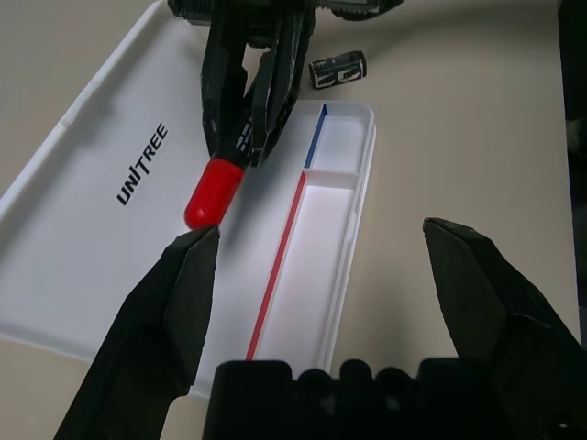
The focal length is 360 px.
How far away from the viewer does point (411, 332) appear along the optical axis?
0.178 metres

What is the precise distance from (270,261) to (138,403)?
13.5cm

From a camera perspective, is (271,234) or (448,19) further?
(448,19)

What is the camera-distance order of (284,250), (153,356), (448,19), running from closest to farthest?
(153,356) → (284,250) → (448,19)

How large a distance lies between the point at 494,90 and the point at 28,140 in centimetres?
37.4

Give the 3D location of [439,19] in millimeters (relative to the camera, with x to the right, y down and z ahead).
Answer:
(123, -173, 304)

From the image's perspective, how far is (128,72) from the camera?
0.615ft

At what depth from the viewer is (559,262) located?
7.22 inches

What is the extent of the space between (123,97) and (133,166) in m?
0.036

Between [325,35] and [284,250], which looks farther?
[325,35]

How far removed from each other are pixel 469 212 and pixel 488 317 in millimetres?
142

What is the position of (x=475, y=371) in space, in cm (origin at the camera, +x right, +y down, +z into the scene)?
(3.1, 2.6, 6.3)

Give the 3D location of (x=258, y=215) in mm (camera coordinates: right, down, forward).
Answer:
(-23, -4, 224)

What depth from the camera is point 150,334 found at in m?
0.078

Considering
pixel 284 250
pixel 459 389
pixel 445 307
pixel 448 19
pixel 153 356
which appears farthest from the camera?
pixel 448 19

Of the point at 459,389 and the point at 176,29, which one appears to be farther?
the point at 176,29

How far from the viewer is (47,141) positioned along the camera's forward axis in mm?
154

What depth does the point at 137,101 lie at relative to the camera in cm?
19.1

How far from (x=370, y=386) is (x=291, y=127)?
220 millimetres

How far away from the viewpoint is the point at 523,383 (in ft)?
0.237

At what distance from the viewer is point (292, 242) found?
211 mm

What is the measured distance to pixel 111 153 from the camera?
17.8 cm

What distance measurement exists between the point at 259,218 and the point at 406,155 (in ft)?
0.343
